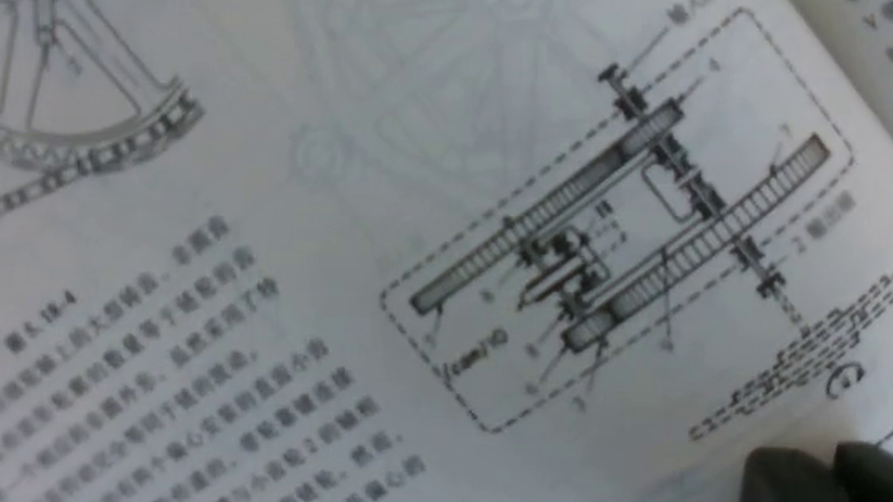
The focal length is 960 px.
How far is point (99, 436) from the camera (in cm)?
16.2
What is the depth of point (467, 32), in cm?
14.8
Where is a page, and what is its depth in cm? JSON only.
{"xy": [405, 235], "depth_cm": 14.9}
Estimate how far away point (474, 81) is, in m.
0.148
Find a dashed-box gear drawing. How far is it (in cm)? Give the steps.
Position in the image: (666, 212)
Edges: (459, 402), (821, 106)
Size in the image = √((821 - 459)² + (402 - 106)²) = 468 px
Physical size ≈ 6.8 cm
Depth = focal length × physical size / size in the image = 960 × 6.8 / 468 = 13.9 cm
